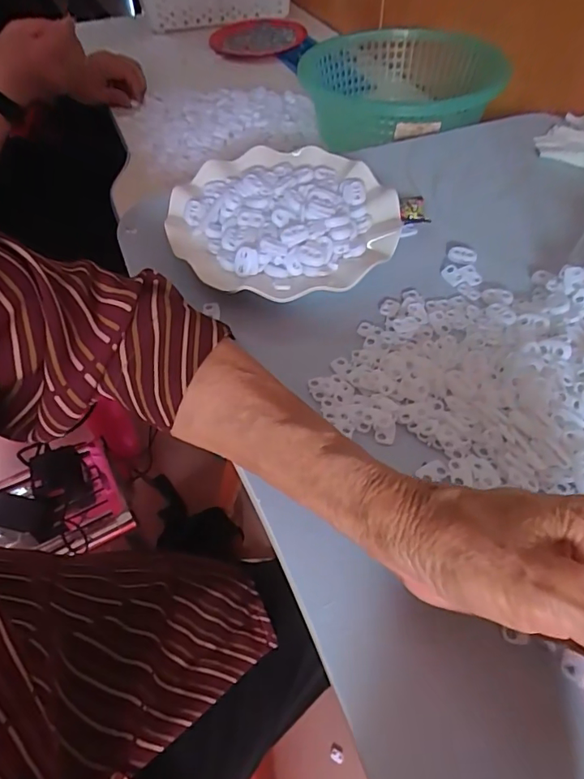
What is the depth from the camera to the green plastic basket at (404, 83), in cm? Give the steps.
Opposite edges: (312, 102), (507, 58)
Real span parallel to the image plane ≈ 23.0 cm
Span in the image = √((507 − 312)² + (102 − 58)²) = 200 px
Focal length ≈ 500 px
Distance = focal length × real span / span in the image = 500 × 23.0 / 200 = 57.5 cm
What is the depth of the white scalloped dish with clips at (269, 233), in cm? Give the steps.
Opposite edges: (164, 224), (402, 224)
Real span parallel to the image plane ≈ 18.8 cm
Span in the image = 402 − 164 = 238 px
Distance = focal length × real span / span in the image = 500 × 18.8 / 238 = 39.5 cm
